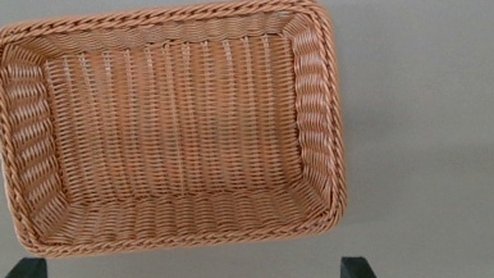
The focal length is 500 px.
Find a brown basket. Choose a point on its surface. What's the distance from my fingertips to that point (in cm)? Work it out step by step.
Where the fingertips would meet: pixel (195, 268), depth ≈ 16.4 cm
Brown basket: pixel (175, 126), depth ≈ 55.3 cm
Forward = object depth - fingertip depth = 55.3 - 16.4 = 38.9 cm
Right of the fingertips ≈ -4.6 cm
Down from the fingertips ≈ -1.2 cm
Straight-line distance = √(forward² + right² + down²) = √(38.9² + (-4.6)² + (-1.2)²) = 39.2 cm
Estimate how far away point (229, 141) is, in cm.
55.5
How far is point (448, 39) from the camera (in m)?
0.55
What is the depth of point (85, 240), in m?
0.52
